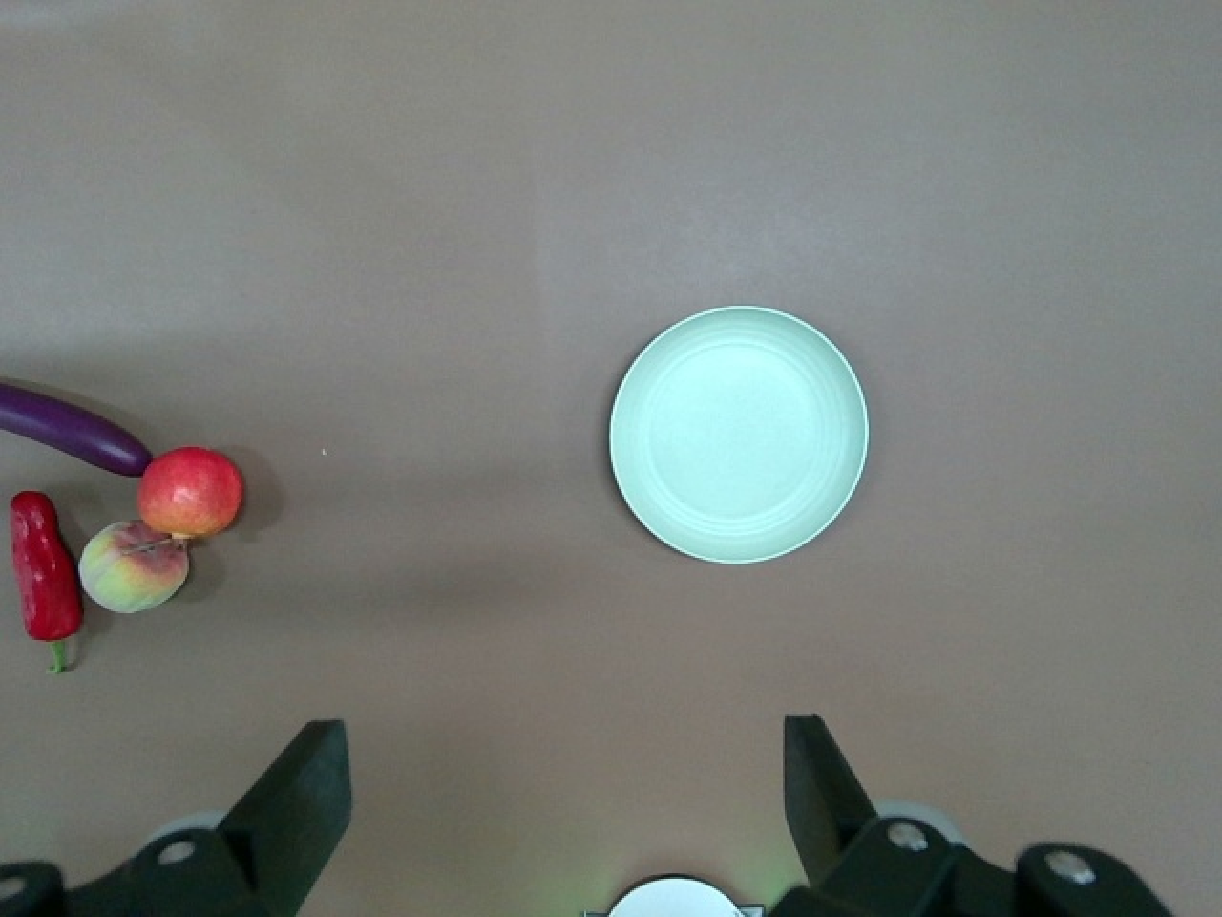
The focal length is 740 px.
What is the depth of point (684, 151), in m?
0.633
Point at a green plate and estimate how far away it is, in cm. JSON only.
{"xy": [739, 428], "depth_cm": 66.3}
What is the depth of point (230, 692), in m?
0.709
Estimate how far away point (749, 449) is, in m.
0.666
